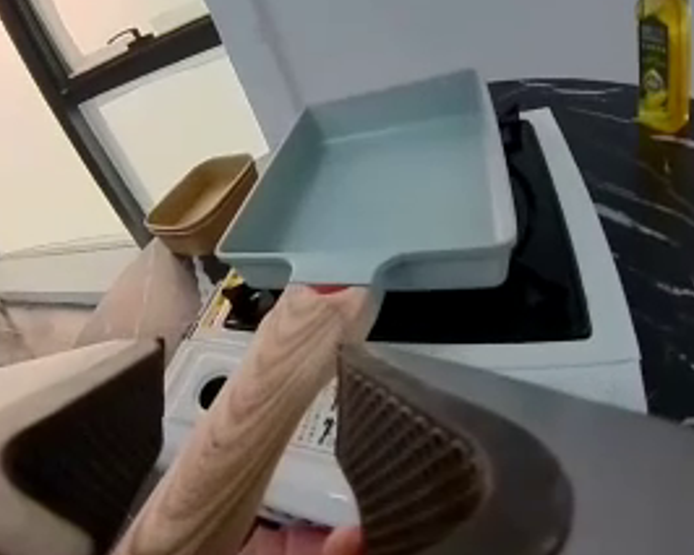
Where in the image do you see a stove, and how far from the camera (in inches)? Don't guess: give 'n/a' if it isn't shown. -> (593, 285), 8.1 inches
